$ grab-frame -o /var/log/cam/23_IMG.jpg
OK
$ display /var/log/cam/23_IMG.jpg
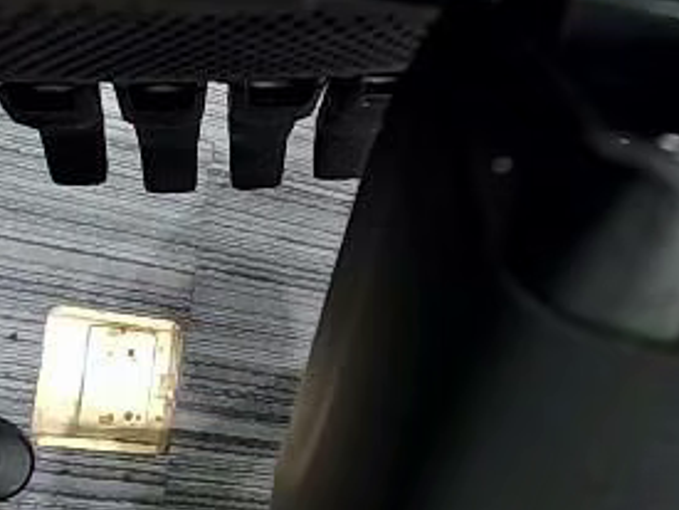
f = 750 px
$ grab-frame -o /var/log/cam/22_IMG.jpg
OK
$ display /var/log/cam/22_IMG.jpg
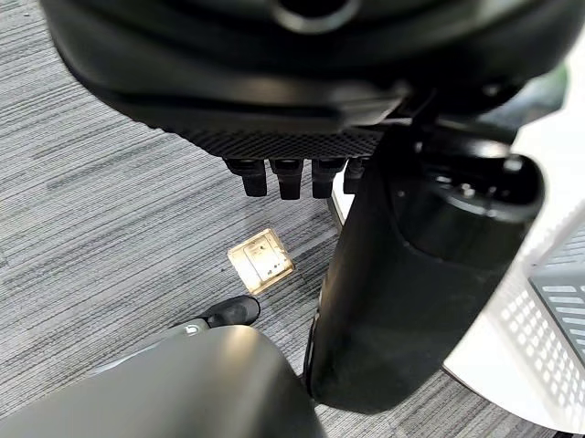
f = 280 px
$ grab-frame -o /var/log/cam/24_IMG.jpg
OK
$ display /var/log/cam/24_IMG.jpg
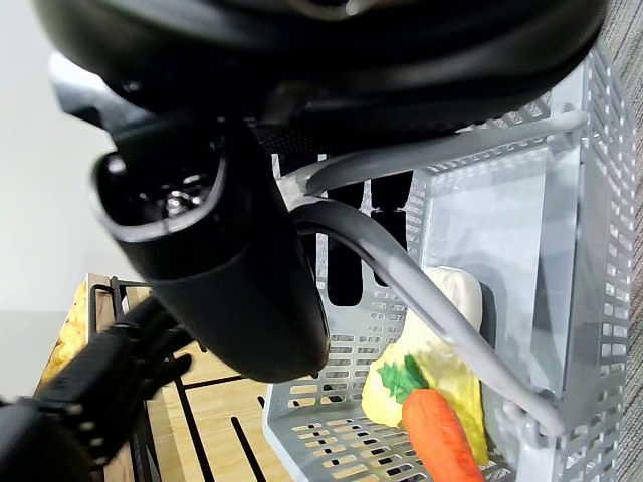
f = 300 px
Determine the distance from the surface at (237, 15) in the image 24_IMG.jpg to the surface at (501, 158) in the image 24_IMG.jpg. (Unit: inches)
around 15.1 inches

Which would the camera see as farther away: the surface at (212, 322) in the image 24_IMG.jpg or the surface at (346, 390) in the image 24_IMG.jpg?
the surface at (346, 390) in the image 24_IMG.jpg

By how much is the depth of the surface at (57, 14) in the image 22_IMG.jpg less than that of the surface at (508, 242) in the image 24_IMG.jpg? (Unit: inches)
11.1 inches

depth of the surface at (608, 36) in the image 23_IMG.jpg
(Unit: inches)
around 2.1 inches

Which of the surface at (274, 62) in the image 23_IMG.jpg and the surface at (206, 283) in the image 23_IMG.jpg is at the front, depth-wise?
the surface at (274, 62) in the image 23_IMG.jpg

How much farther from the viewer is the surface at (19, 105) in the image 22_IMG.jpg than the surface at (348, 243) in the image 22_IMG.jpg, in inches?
around 20.5 inches

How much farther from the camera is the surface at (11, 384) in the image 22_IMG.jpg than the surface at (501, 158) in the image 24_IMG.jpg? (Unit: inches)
6.4 inches

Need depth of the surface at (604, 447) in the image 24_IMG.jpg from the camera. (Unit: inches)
around 8.3 inches

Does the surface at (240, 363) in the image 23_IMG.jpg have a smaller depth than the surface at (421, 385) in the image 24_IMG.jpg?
no

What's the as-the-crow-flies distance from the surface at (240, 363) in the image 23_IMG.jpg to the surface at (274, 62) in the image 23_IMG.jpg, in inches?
around 23.0 inches

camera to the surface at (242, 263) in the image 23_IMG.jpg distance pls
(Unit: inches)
around 26.0 inches

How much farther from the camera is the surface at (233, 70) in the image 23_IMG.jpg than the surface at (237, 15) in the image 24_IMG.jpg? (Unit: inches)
1.8 inches

